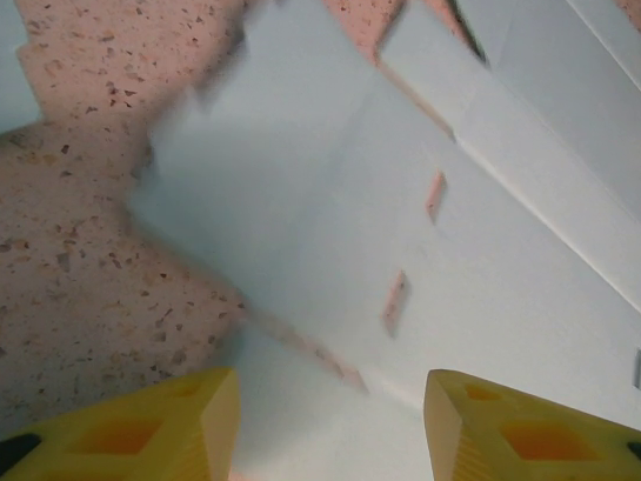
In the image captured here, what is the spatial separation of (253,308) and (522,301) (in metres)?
0.118

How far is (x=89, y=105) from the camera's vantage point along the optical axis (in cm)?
11.5

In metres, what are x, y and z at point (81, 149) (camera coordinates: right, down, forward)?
(-0.059, -0.022, 0.112)

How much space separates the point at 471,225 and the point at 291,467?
10.9 centimetres

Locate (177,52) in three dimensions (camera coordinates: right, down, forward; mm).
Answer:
(-41, -54, 129)

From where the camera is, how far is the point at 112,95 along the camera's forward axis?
0.387 ft

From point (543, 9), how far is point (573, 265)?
0.138 metres

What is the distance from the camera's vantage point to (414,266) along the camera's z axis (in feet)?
0.527

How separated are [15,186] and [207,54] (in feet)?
0.208

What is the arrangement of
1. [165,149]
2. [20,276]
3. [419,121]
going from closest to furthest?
[20,276] < [165,149] < [419,121]

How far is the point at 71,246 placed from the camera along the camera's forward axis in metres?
0.108

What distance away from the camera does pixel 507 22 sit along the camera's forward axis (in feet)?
0.713

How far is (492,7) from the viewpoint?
0.213 m

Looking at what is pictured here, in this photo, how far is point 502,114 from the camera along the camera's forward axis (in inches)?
7.95

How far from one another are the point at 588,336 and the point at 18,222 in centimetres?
22.2

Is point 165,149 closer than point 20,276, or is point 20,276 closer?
point 20,276

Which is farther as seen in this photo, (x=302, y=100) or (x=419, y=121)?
(x=419, y=121)

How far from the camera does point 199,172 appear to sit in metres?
0.127

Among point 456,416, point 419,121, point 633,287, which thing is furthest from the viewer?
point 633,287

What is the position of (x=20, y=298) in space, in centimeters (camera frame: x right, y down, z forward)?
(-6.6, 1.3, 10.1)

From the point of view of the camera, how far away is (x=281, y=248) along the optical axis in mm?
136

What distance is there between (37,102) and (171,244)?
0.046m
